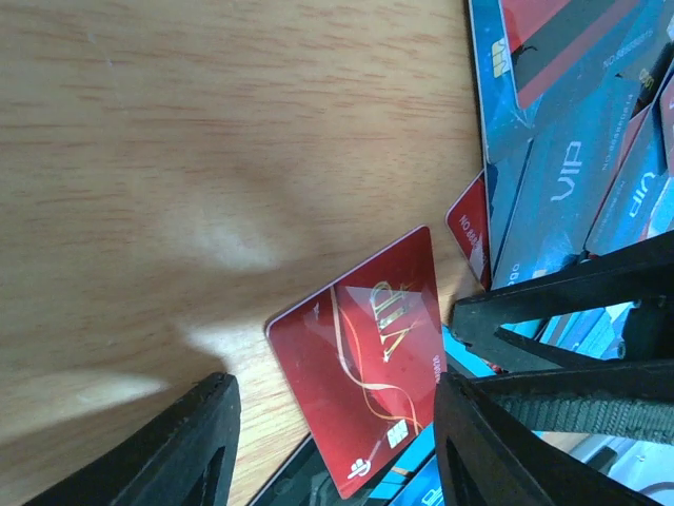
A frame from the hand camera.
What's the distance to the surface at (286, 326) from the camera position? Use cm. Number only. 9.9
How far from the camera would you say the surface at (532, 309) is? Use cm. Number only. 13.0
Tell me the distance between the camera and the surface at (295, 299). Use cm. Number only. 9.8
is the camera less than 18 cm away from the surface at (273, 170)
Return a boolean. true
